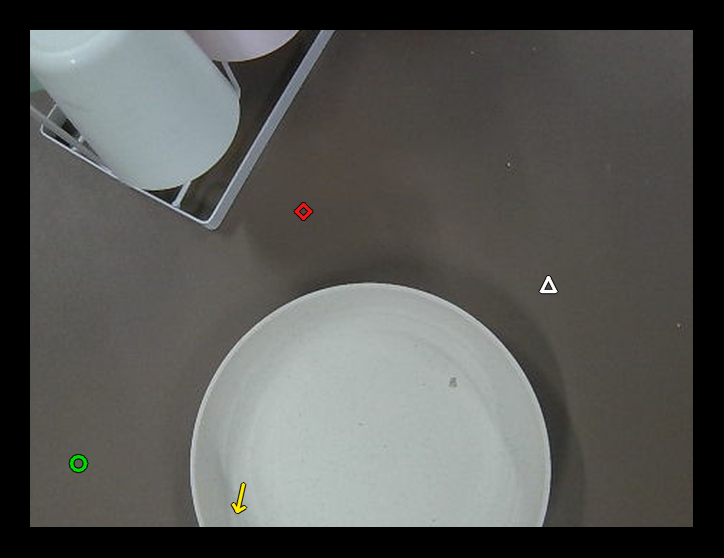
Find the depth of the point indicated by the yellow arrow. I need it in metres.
0.381 metres
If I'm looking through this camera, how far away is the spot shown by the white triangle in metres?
0.392 metres
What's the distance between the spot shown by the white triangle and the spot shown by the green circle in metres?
0.304 metres
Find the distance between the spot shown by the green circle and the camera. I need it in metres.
0.407 metres
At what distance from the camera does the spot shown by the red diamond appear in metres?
0.421 metres
